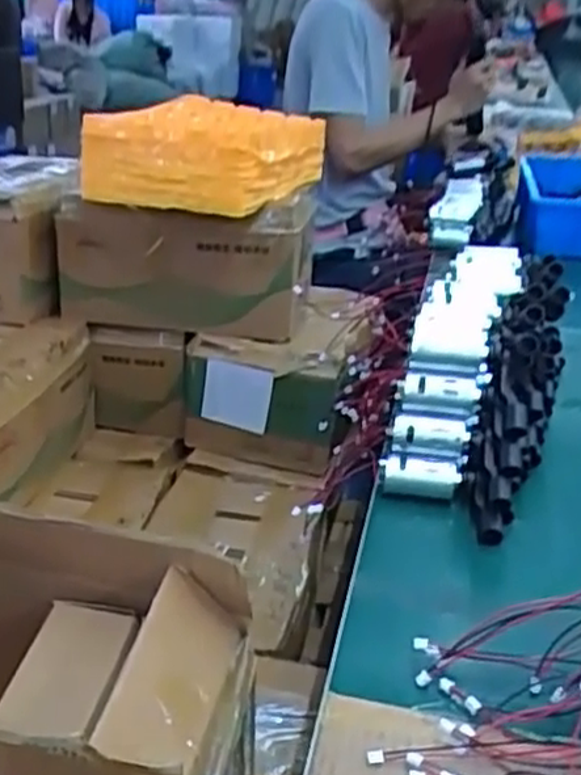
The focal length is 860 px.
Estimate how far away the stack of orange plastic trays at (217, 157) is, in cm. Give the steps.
Endpoints: (80, 142), (321, 169)
Real span: about 33.8 cm
Span in the image = sqrt((321 - 80)^2 + (169 - 142)^2) = 243 px
Distance = focal length * real span / span in the image = 860 * 33.8 / 243 = 119.6 cm
